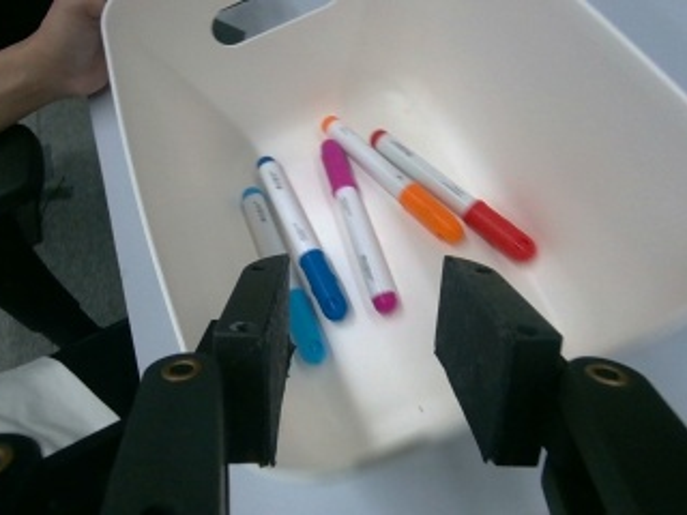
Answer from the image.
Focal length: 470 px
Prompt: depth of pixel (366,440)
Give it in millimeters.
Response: Approximately 256 mm.

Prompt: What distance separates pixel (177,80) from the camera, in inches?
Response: The depth is 11.0 in.

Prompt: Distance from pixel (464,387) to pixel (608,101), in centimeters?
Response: 15.8 cm

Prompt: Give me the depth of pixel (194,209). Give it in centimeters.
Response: I'd estimate 22.8 cm.

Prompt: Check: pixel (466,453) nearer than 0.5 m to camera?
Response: yes

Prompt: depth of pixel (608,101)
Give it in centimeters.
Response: Estimated at 19.1 cm.

